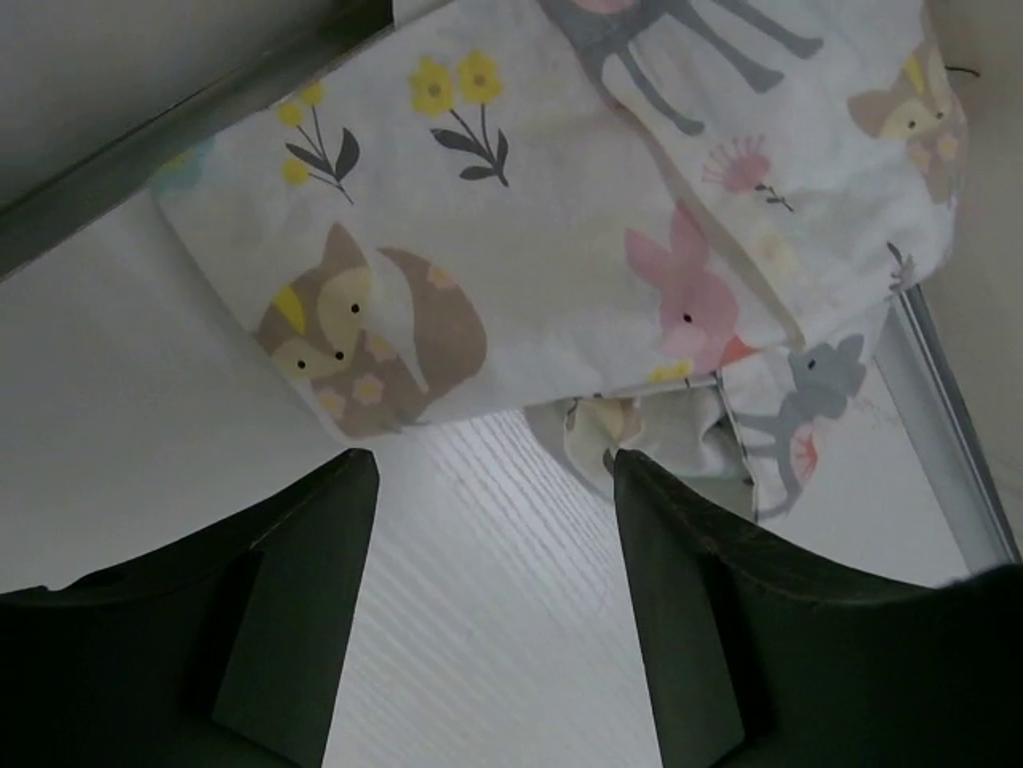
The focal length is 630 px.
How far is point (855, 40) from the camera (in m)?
0.185
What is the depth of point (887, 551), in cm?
29.8
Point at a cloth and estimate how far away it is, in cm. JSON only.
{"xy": [659, 207], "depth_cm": 18.9}
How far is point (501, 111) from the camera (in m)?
0.182
